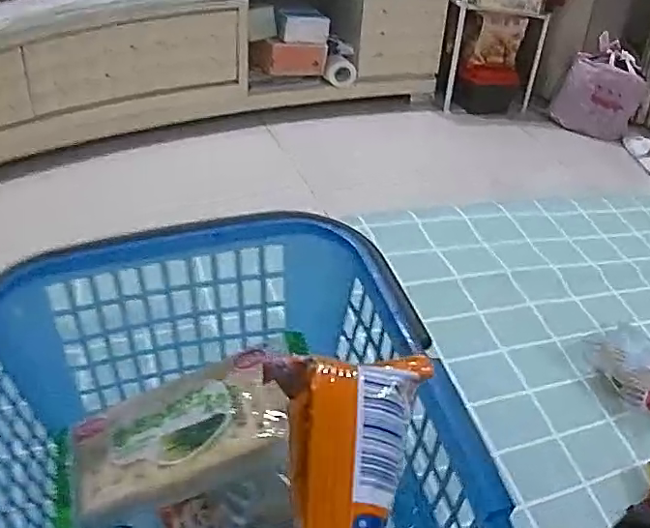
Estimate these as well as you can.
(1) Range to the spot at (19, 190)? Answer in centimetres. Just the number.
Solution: 133.0
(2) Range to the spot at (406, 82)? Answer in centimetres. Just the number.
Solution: 171.4
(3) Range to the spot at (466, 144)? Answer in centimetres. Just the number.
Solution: 160.5
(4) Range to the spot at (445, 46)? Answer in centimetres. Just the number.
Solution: 168.8
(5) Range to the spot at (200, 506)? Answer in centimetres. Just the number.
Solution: 22.8
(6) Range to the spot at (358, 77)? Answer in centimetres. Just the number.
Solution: 164.7
